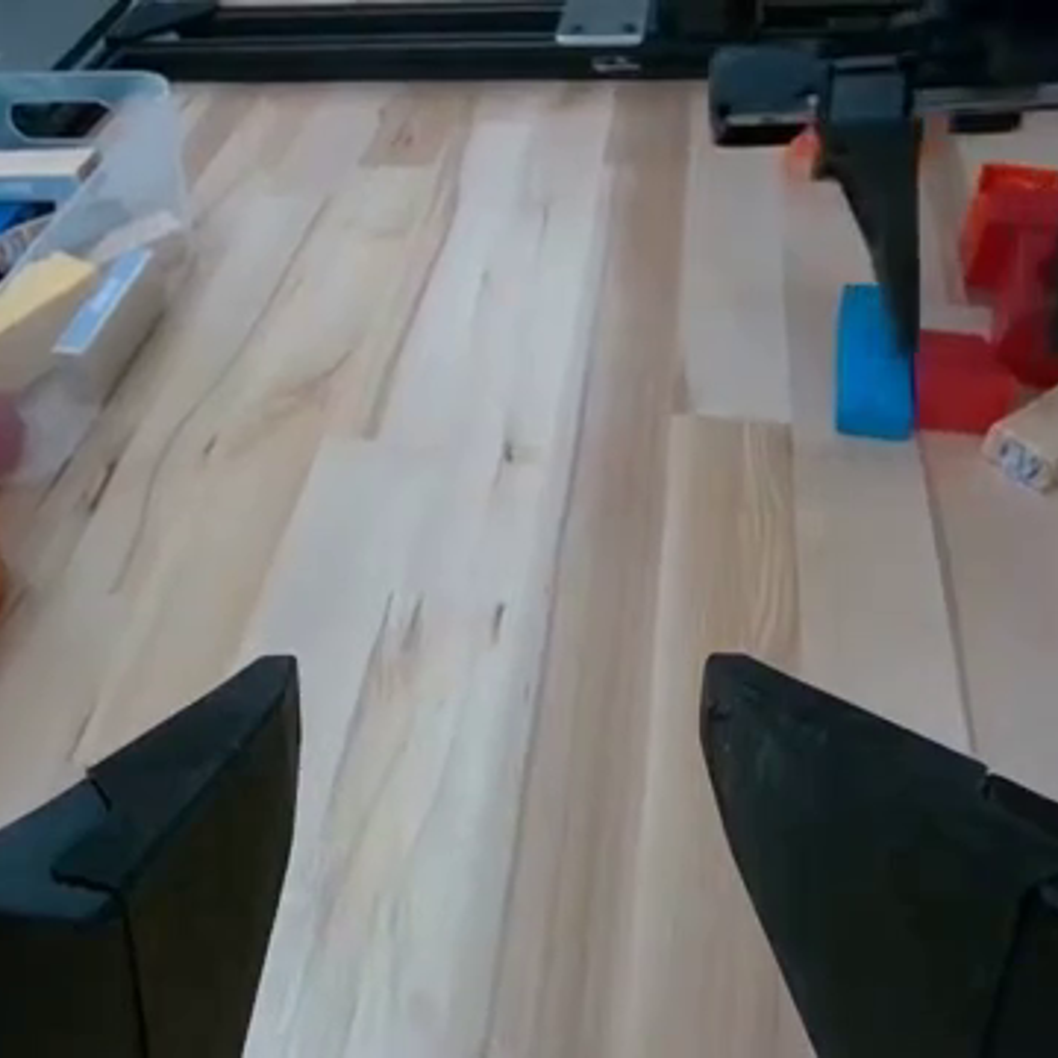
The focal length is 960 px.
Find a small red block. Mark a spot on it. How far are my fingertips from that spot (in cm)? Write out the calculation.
Where the fingertips would meet: pixel (499, 703), depth ≈ 11.0 cm
Small red block: pixel (962, 377), depth ≈ 34.1 cm
Ahead = object depth - fingertip depth = 34.1 - 11.0 = 23.1 cm
Right of the fingertips ≈ 18.9 cm
Down from the fingertips ≈ -7.7 cm
Distance = sqrt(ahead^2 + right^2 + down^2) = sqrt(23.1^2 + 18.9^2 + (-7.7)^2) = 30.8 cm
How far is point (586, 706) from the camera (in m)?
0.284
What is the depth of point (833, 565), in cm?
30.9
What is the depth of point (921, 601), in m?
0.297
